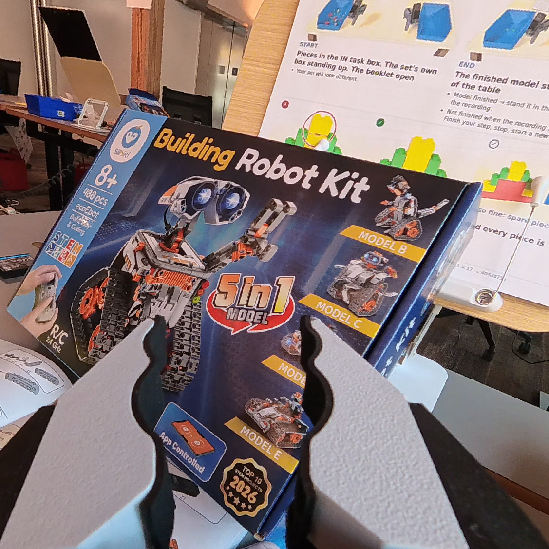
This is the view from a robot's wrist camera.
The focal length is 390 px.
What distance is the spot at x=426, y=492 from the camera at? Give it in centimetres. 6.7 centimeters
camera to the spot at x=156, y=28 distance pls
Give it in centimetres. 339.5 centimeters
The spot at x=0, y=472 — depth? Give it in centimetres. 6.4 centimeters
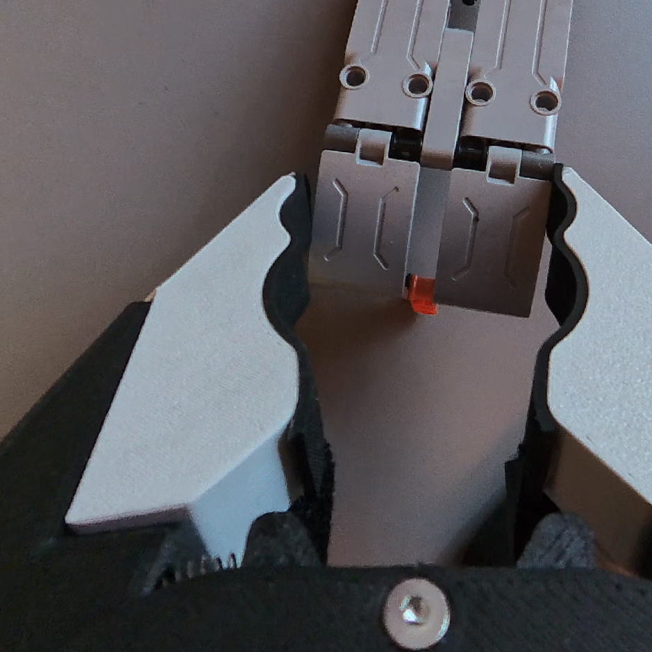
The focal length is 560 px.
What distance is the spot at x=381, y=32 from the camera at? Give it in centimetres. 13.2 centimeters
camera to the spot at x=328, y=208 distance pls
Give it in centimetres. 13.4 centimeters
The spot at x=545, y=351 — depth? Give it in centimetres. 7.9 centimeters
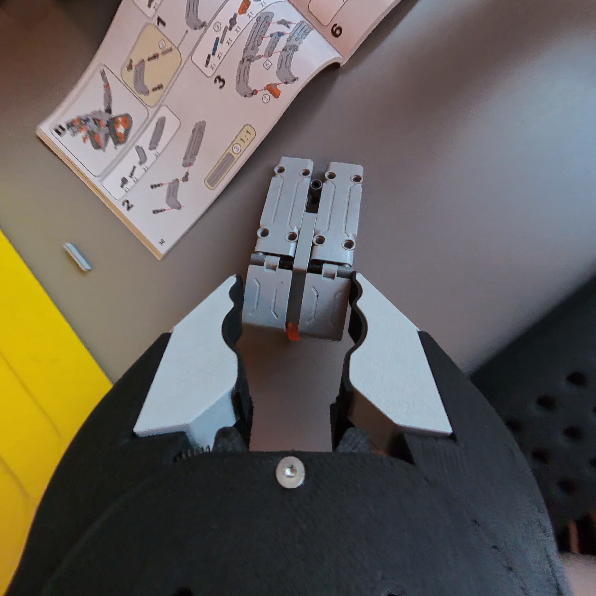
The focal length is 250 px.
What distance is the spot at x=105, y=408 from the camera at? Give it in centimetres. 6.7 centimeters
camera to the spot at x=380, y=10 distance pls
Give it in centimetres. 15.2 centimeters
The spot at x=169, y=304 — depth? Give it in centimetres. 18.0 centimeters
